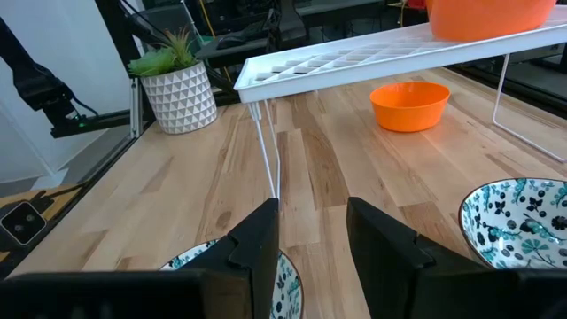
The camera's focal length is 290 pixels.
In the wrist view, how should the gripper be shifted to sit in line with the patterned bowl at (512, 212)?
Right by 0.174 meters; down by 0.067 meters
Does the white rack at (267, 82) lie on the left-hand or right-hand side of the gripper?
Left
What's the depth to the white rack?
About 0.252 meters
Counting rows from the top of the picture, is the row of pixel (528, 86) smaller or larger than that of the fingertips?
Smaller
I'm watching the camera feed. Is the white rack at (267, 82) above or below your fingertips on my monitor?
Above
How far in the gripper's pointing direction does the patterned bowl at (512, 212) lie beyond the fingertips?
About 0.107 meters
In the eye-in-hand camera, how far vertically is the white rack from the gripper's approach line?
Up by 0.031 meters
